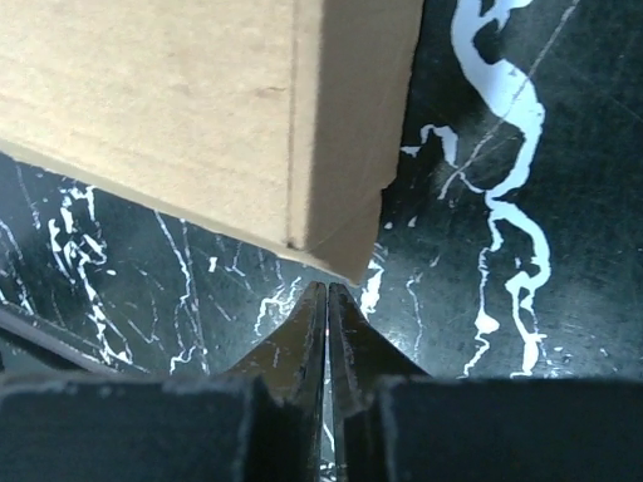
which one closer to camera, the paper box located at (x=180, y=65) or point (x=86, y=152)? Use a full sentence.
Between the paper box located at (x=180, y=65) and point (x=86, y=152), the one more in the foreground is the paper box located at (x=180, y=65).
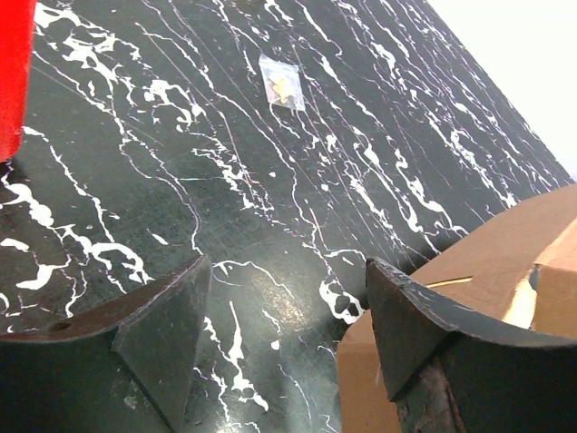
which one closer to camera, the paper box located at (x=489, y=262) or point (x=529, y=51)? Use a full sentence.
Between the paper box located at (x=489, y=262) and point (x=529, y=51), the one more in the foreground is the paper box located at (x=489, y=262).
